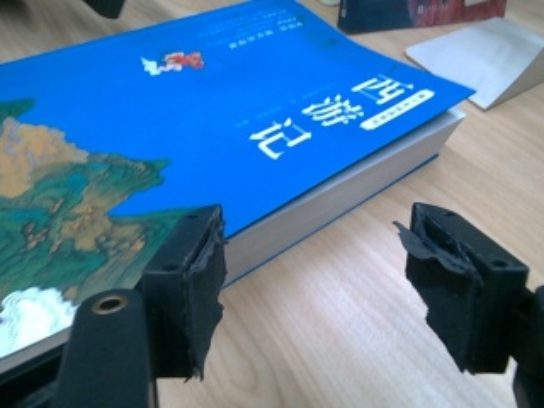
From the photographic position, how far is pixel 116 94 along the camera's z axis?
0.19 m

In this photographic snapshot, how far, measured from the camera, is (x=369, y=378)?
5.65 inches

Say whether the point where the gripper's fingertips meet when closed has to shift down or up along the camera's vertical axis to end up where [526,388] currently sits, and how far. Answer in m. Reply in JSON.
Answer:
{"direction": "down", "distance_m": 0.025}

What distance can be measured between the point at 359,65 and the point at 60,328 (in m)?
0.19

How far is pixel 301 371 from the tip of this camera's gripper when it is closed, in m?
0.07

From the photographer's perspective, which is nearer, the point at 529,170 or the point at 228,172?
the point at 228,172

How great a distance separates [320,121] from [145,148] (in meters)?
0.08

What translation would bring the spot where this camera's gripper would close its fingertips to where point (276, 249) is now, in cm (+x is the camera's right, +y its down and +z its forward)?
(-1.1, 1.4, 5.7)

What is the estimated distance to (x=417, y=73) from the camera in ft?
0.65

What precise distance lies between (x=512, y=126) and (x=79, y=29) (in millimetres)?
322

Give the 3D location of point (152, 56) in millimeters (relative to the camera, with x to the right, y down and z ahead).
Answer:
(-69, -85, 215)

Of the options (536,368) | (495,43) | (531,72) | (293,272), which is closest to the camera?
(536,368)

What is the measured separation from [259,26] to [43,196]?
0.17m

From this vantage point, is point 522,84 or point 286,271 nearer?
point 286,271

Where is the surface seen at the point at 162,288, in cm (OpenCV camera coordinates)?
(-2.0, 1.6, 6.9)

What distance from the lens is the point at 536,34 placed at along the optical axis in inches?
12.74

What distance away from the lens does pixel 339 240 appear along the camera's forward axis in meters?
0.18

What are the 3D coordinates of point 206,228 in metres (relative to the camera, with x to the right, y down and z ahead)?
(-0.015, 0.006, 0.088)

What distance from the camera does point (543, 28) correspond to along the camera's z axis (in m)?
0.33

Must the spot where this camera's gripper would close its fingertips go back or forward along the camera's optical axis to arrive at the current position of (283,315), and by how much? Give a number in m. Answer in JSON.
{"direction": "forward", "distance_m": 0.045}

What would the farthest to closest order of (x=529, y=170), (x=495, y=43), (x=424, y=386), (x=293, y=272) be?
(x=495, y=43) → (x=529, y=170) → (x=293, y=272) → (x=424, y=386)

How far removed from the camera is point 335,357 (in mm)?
148

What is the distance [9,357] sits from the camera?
110 millimetres

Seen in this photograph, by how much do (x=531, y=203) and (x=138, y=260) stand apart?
8.11 inches

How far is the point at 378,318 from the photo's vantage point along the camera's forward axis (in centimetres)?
15.8

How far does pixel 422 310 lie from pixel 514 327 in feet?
0.33

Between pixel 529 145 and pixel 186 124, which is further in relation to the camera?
pixel 529 145
